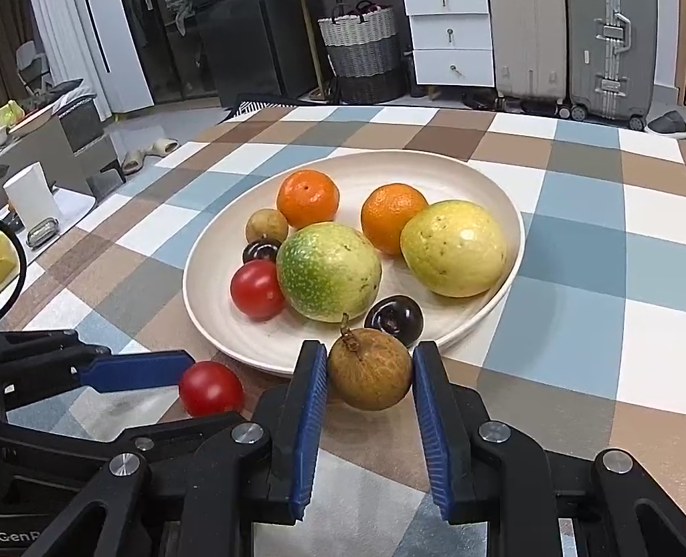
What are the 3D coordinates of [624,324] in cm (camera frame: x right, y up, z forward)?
(15.5, -2.8, 18.8)

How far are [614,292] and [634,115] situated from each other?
162.6 centimetres

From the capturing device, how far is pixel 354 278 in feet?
0.664

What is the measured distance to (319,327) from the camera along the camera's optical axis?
0.769ft

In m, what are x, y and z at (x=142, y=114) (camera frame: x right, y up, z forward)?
(-1.805, 1.421, 3.122)

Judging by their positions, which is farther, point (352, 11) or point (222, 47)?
point (222, 47)

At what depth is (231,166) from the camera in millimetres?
444

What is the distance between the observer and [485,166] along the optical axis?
0.336m

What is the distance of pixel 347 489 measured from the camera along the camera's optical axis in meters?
0.163

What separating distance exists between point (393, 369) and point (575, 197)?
0.244 metres

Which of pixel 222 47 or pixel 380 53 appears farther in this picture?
pixel 222 47

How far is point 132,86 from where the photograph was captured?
286.4 centimetres

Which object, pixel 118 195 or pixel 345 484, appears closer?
pixel 345 484

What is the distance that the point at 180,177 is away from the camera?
45.5 cm

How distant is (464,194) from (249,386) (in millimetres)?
196

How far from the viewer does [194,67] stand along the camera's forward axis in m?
2.474

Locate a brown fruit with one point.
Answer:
(369, 369)

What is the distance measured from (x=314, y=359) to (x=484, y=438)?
0.174ft
